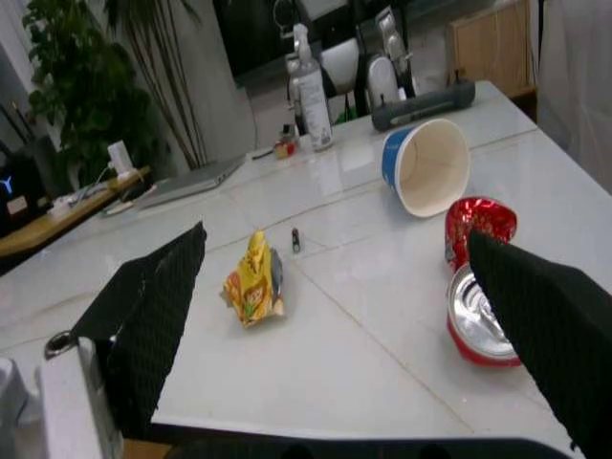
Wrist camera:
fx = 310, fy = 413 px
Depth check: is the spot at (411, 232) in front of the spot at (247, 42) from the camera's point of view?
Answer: yes
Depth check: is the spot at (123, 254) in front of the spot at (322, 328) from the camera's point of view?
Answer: no
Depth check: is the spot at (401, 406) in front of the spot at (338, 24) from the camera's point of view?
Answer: yes
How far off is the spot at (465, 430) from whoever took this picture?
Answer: From the viewpoint of this photo, the spot at (465, 430) is 18.5 centimetres away.
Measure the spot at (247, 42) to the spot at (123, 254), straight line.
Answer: As the crow flies, the spot at (247, 42) to the spot at (123, 254) is 211.4 centimetres.
